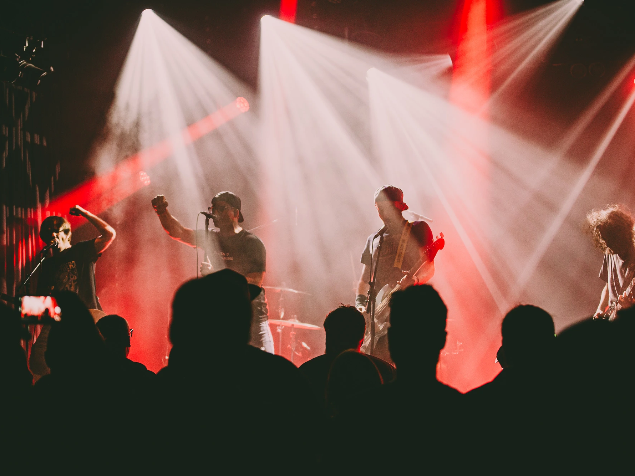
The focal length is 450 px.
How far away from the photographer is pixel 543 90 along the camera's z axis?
22.3ft

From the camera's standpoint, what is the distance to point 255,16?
6889 mm

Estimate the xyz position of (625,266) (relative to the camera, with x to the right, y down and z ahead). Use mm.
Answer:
(2774, 260, 4080)

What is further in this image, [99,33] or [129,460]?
[99,33]

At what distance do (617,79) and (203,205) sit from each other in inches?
257

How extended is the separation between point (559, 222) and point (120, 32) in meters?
7.44

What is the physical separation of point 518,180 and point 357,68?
3146 millimetres

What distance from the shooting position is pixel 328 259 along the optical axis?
7.76 m

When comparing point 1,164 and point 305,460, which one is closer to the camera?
point 305,460

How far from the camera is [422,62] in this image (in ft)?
23.0

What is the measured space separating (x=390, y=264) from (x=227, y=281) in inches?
119

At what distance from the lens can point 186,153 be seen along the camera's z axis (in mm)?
7611

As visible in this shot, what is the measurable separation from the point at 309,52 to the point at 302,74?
367 millimetres

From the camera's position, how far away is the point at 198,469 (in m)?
1.08

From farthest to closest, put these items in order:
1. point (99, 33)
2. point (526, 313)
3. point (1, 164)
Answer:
point (99, 33), point (1, 164), point (526, 313)

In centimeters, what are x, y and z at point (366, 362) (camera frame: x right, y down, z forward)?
(21, 54, 198)

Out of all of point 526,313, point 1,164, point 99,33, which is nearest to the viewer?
point 526,313

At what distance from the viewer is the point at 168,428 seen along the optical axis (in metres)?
1.12

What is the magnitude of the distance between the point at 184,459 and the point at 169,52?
300 inches

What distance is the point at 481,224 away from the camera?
723 cm

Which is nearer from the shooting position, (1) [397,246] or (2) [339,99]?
(1) [397,246]

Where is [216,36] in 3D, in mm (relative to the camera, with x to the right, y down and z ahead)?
(-1585, -3169, 7084)

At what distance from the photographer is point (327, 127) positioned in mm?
7708
